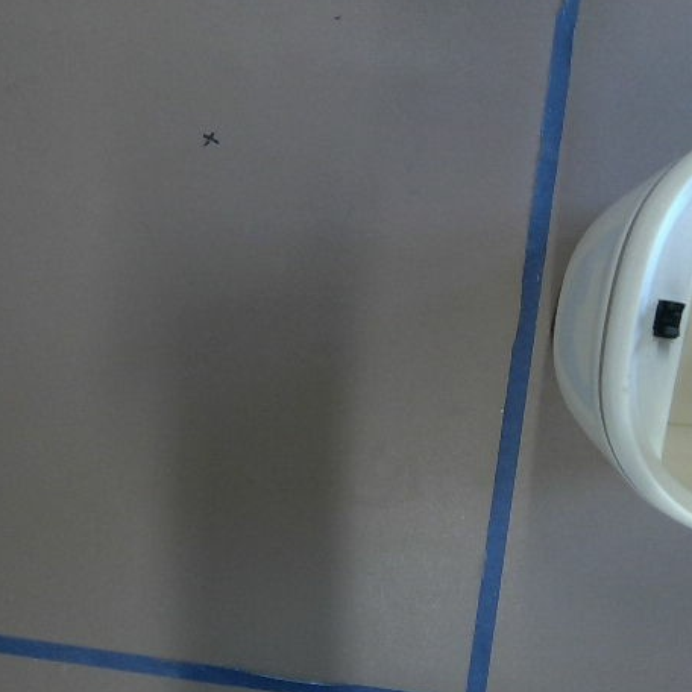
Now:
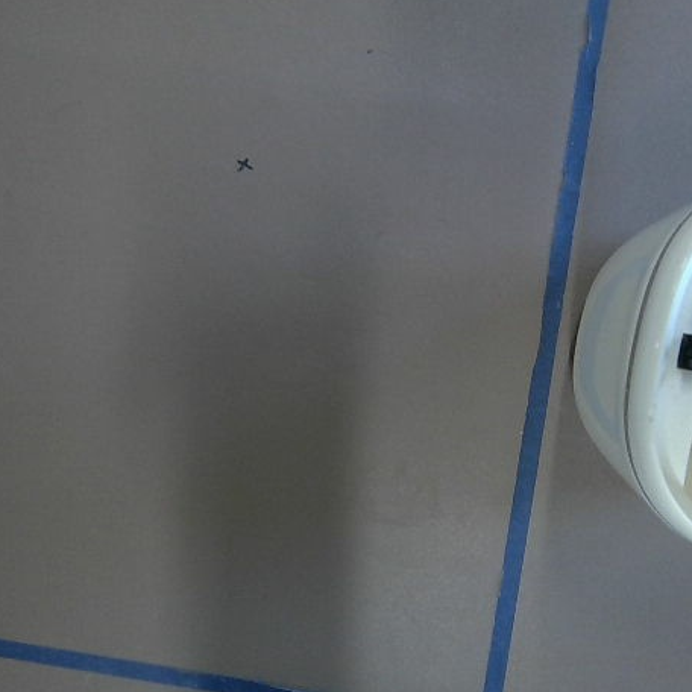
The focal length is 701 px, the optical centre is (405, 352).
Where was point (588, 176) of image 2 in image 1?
[566, 144]
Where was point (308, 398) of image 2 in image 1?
[283, 379]
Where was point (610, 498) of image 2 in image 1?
[595, 476]
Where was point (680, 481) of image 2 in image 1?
[657, 454]
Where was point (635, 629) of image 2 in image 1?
[621, 608]
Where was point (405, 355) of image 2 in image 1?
[382, 333]
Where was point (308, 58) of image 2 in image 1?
[274, 26]
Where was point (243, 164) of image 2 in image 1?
[209, 139]
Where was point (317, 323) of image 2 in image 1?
[290, 302]
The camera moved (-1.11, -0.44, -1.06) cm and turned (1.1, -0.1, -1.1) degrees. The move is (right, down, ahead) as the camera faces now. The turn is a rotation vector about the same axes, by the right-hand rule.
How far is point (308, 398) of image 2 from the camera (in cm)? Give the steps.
Match in image 1: (283, 379)
Lens distortion: small
Corrected for the turn = (283, 379) rotated by (-1.1, 0.1, 1.1) degrees = (284, 390)
Parallax in x = 284 - 308 = -24 px
Pixels from centre = 284 - 405 = -121 px
Depth = (focal length × move right - pixels from centre × move ahead) / parallax = (701 × (-1.11) - (-121) × (-1.06)) / (-24) = (-778.11 - 128.26) / (-24) = -906.37 / (-24) = 37.8 cm
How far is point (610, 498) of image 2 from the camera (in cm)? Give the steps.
Match in image 1: (595, 476)
Lens distortion: small
Corrected for the turn = (595, 476) rotated by (-1.1, 0.1, 1.1) degrees = (594, 494)
Parallax in x = 594 - 610 = -16 px
Pixels from centre = 594 - 405 = 189 px
Depth = (focal length × move right - pixels from centre × move ahead) / parallax = (701 × (-1.11) - 189 × (-1.06)) / (-16) = (-778.11 - (-200.34)) / (-16) = -577.77 / (-16) = 36.1 cm
